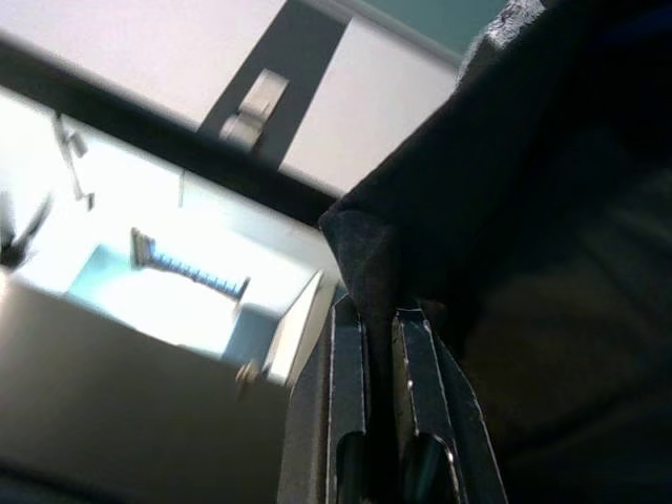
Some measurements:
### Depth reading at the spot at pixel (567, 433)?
9.8 centimetres

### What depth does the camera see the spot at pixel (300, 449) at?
6.3 centimetres

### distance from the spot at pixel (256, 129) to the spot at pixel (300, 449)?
101.0 centimetres

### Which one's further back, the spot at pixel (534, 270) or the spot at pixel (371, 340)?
the spot at pixel (534, 270)

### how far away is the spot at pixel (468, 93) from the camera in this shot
10.1 centimetres

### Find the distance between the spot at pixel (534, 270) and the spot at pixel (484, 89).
5.1 centimetres

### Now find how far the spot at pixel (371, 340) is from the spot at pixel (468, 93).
6.4 centimetres

